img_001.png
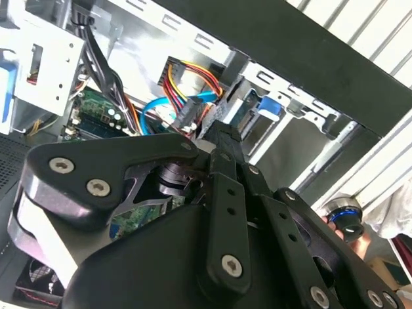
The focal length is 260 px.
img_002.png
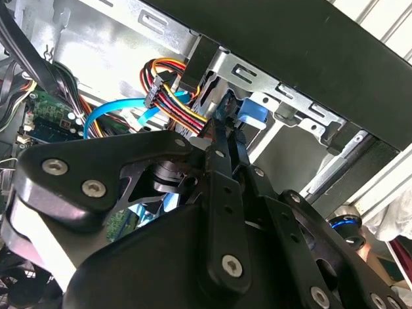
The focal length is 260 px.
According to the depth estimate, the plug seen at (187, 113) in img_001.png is 17.2 cm from the camera.
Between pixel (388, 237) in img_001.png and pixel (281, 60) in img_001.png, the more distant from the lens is pixel (388, 237) in img_001.png.
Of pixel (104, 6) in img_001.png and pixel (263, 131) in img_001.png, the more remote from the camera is pixel (104, 6) in img_001.png.
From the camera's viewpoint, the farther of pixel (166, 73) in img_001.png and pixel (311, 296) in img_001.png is pixel (166, 73) in img_001.png.
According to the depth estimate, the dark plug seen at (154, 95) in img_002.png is 14.6 cm from the camera.
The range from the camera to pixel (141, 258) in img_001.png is 6.2 cm.
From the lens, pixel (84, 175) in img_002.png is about 7.2 cm away.
